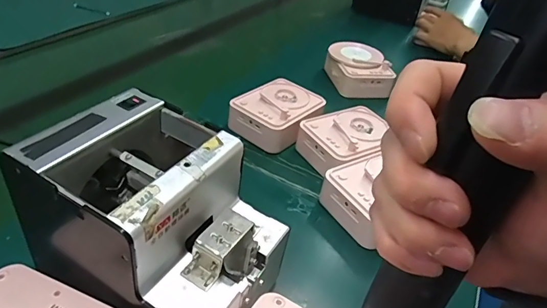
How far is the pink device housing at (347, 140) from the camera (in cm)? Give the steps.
Opposite edges: (300, 154), (381, 117)
Physical size ≈ 12.4 cm
Size in the image = √((381 - 300)² + (154 - 117)²) = 89 px
Focal length ≈ 400 px
Distance = focal length × physical size / size in the image = 400 × 12.4 / 89 = 55.7 cm
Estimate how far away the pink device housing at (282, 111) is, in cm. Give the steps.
Opposite edges: (299, 85), (246, 139)
Physical size ≈ 11.4 cm
Size in the image = √((299 - 246)² + (139 - 85)²) = 76 px
Distance = focal length × physical size / size in the image = 400 × 11.4 / 76 = 60.0 cm
